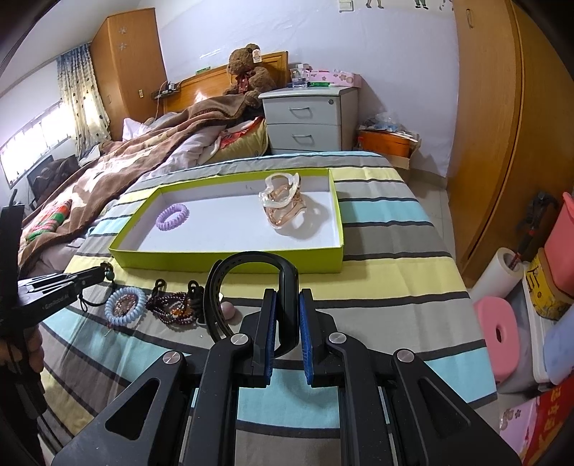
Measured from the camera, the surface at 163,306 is 185mm away.
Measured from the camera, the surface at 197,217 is 290mm away.
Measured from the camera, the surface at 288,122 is 962mm away.
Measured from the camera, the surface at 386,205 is 264mm away.
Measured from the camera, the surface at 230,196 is 320mm away.
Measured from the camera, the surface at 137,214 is 275mm away.
